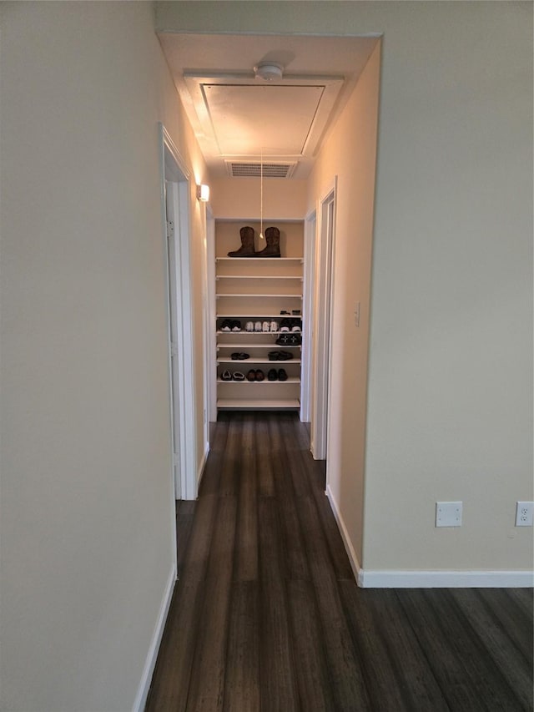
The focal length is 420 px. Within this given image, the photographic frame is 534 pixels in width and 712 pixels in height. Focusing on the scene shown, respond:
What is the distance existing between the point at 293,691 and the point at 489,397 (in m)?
1.49

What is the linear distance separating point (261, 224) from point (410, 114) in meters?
3.03

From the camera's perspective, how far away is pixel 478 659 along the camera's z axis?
1689 mm

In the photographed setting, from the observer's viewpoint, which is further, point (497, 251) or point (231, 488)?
point (231, 488)

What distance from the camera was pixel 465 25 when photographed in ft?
5.72

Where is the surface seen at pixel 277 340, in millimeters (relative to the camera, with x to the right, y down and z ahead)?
(123, -188, 4949)

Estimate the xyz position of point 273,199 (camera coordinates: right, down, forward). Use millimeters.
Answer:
(68, -1703, 4539)

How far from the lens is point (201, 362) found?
3533mm

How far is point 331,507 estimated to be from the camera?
285 cm

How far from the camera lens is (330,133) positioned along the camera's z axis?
2904mm

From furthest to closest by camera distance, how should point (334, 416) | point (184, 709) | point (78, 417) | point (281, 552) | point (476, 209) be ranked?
point (334, 416), point (281, 552), point (476, 209), point (184, 709), point (78, 417)

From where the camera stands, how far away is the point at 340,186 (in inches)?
104

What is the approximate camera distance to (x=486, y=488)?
206 cm

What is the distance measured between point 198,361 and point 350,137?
6.25ft

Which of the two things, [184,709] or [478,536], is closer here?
[184,709]

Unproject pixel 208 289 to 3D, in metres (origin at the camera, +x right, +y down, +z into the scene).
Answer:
(-0.59, -0.67, 4.20)

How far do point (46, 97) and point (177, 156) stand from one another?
1.52 meters

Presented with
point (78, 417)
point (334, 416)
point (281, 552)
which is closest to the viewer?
point (78, 417)

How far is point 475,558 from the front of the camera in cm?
211

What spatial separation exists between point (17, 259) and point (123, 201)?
2.26 feet

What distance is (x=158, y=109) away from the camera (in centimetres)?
181

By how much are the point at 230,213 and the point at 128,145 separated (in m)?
3.30

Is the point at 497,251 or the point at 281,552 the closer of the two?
the point at 497,251
